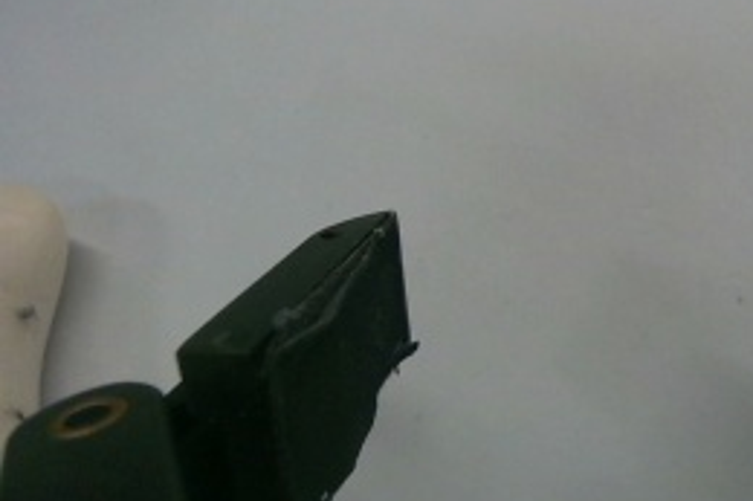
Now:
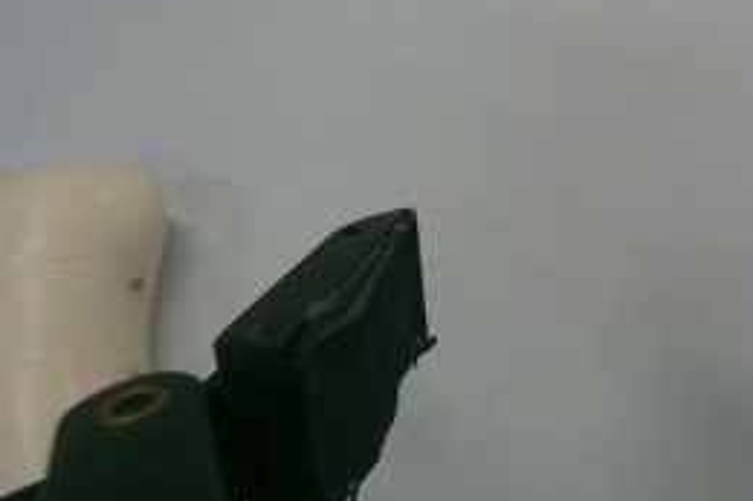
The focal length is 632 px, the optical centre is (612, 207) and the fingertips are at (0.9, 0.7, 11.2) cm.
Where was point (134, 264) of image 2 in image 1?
[24, 293]
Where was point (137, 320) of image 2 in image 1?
[24, 353]
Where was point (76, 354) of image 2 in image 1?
out of view
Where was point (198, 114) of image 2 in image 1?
[115, 134]
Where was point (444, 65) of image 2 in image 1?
[386, 81]
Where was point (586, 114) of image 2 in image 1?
[541, 129]
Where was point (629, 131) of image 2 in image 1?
[589, 146]
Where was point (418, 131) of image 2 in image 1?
[355, 149]
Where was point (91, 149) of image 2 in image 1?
out of view
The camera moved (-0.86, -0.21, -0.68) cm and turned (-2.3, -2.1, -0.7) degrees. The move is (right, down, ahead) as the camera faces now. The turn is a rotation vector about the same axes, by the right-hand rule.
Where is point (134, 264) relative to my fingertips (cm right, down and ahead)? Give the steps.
Same point in image 1: (24, 293)
Lens distortion: small
Corrected for the turn = (24, 293) rotated by (2.3, 2.1, 0.7) degrees = (67, 258)
Parallax in x = 67 - 134 = -67 px
Pixels from centre = 67 - 612 = -545 px
Depth = (focal length * move right - pixels from centre * move ahead) / parallax = (632 * (-0.86) - (-545) * (-0.68)) / (-67) = (-543.52 - 370.6) / (-67) = -914.12 / (-67) = 13.6 cm
Right of the camera: about -10.4 cm
Down from the camera: about 1.3 cm
From the fingertips = (right, down, depth) - fingertips = (-10.4, 1.3, 13.6) - (0.9, 0.7, 11.2) = (-11.3, 0.6, 2.4) cm
Between the fingers? no
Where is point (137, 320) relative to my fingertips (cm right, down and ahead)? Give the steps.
Same point in image 1: (24, 353)
Lens distortion: small
Corrected for the turn = (24, 353) rotated by (2.3, 2.1, 0.7) degrees = (69, 316)
Parallax in x = 69 - 137 = -68 px
Pixels from centre = 69 - 612 = -543 px
Depth = (focal length * move right - pixels from centre * move ahead) / parallax = (632 * (-0.86) - (-543) * (-0.68)) / (-68) = (-543.52 - 369.24) / (-68) = -912.76 / (-68) = 13.4 cm
Right of the camera = (x - centre x) * depth / focal length = (137 - 612) * 13.4 / 632 = -10.1 cm
Down from the camera = (y - centre y) * depth / focal length = (320 - 207) * 13.4 / 632 = 2.4 cm
From the fingertips = (right, down, depth) - fingertips = (-10.1, 2.4, 13.4) - (0.9, 0.7, 11.2) = (-11.0, 1.7, 2.2) cm
Between the fingers? no
